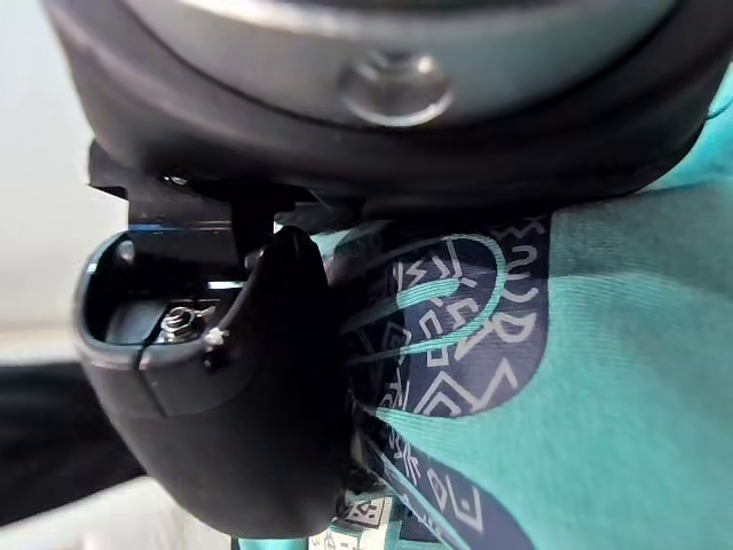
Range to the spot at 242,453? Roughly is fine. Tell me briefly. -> Roughly 6 cm from the viewpoint.
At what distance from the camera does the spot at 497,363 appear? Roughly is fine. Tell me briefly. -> That's 6 cm.
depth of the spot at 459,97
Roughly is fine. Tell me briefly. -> Maybe 5 cm.
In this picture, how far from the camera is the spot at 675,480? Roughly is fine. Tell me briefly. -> Its depth is about 5 cm.
